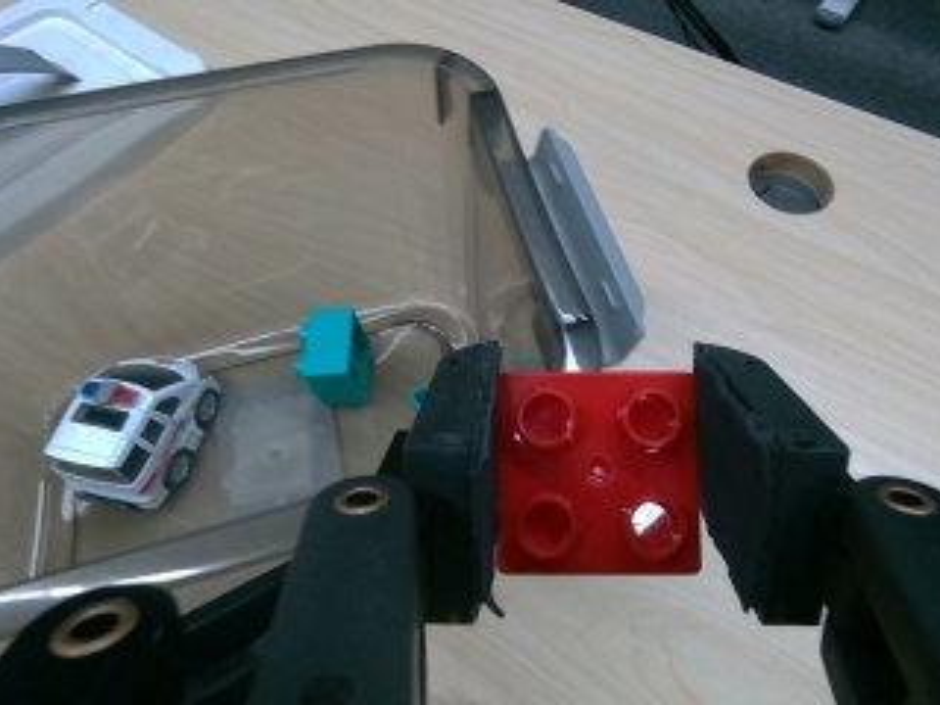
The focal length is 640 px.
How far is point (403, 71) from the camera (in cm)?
21.8
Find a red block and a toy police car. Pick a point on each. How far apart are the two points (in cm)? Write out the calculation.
Red block: pixel (597, 474), depth ≈ 9.4 cm
Toy police car: pixel (136, 424), depth ≈ 24.2 cm
Offset in the image plane ≈ 16.3 cm
Depth offset = 24.2 − 9.4 = 14.8 cm
Straight-line distance = √(offset in the image plane² + depth offset²) = √(16.3² + 14.8²) = 22.0 cm
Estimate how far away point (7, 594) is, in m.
0.129
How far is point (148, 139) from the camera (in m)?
0.220
